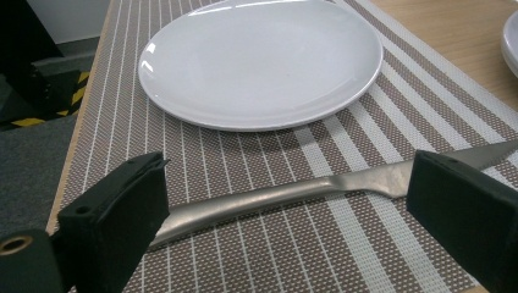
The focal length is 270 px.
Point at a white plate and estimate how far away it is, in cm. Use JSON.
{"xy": [255, 65], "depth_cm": 22.8}
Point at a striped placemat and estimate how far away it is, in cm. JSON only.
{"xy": [343, 243], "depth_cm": 13.2}
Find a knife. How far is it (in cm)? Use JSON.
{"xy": [384, 180], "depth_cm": 15.2}
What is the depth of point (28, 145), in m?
1.03
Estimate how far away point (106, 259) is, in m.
0.06
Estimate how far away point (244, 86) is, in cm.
21.0
